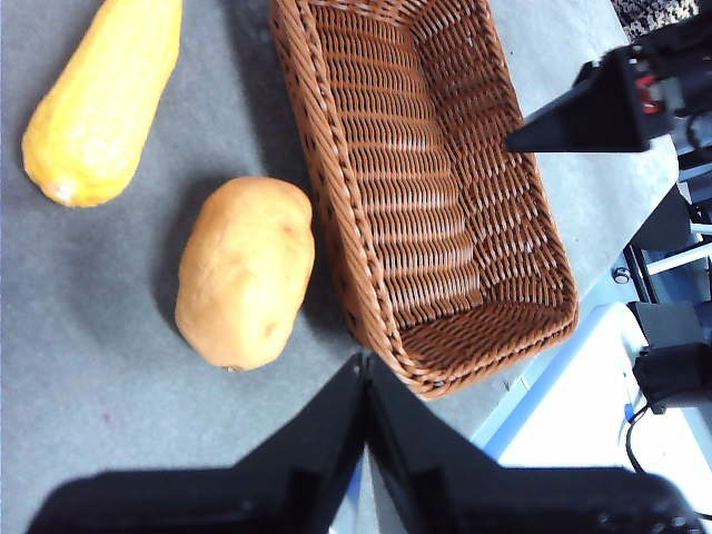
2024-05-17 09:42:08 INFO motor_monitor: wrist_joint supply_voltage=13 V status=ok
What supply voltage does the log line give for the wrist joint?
The log gives a supply voltage of 13 V.
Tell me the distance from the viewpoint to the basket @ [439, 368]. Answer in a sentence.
The distance from the camera to the basket @ [439, 368] is 26.1 cm.
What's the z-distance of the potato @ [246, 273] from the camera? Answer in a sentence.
Relative to the camera, the potato @ [246, 273] sits at a depth of 21.5 cm.
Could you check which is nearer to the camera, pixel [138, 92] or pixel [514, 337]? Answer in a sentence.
Depth-wise, of pixel [138, 92] and pixel [514, 337], the nearer is pixel [138, 92].
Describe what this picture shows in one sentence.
A brown woven basket sits empty on a grey surface next to a potato-like object and a long yellow squash-like object, with dark gripper parts in view.
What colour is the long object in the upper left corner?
It is yellow.
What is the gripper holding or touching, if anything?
Nothing, it looks empty.
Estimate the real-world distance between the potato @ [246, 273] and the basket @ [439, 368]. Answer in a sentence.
The 3D distance between the potato @ [246, 273] and the basket @ [439, 368] comes to 11.2 cm.
